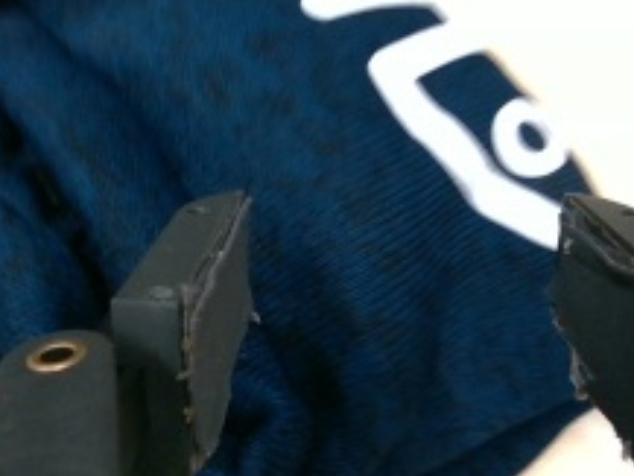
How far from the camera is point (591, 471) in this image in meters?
0.16

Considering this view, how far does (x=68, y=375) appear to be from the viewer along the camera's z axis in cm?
6.4

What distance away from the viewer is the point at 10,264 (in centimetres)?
14.1

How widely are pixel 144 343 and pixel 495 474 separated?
0.11 m

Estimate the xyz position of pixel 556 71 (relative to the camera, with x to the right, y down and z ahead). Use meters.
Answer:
(0.081, -0.057, 0.209)

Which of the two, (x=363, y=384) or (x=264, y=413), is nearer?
(x=264, y=413)

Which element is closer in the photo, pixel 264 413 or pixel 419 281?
pixel 264 413

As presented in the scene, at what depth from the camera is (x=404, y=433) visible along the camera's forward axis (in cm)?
13.1

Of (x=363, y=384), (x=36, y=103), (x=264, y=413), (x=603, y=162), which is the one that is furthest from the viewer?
(x=603, y=162)

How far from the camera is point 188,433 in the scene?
0.07 metres

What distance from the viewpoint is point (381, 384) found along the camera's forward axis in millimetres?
135

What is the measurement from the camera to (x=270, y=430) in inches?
4.35

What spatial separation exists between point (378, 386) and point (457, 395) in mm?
16

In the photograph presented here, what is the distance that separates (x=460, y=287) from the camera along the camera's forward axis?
137 mm

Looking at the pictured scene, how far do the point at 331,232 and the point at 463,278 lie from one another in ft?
0.10

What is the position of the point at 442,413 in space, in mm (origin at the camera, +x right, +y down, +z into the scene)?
(26, 36, 133)

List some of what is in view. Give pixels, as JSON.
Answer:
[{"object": "small ring", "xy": [530, 144]}]

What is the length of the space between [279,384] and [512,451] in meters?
0.07
